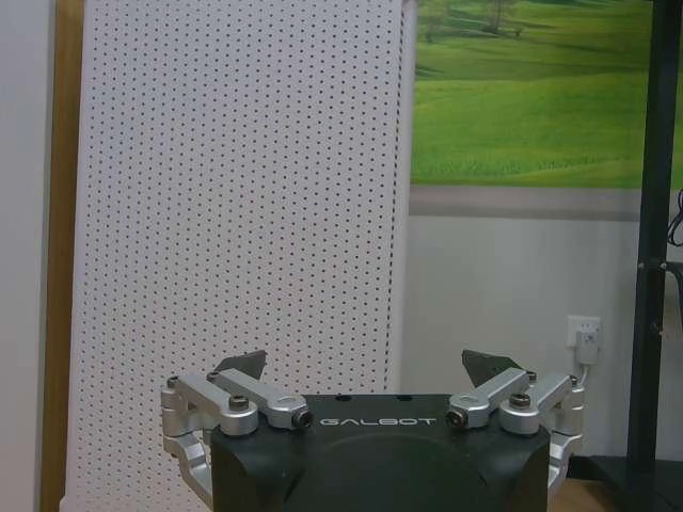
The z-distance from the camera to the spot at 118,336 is 27 in.
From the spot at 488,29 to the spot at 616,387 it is 40 in.
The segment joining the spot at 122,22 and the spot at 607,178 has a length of 45 in.
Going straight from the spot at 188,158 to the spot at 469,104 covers 31 in.
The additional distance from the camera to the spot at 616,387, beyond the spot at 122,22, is 17 in.
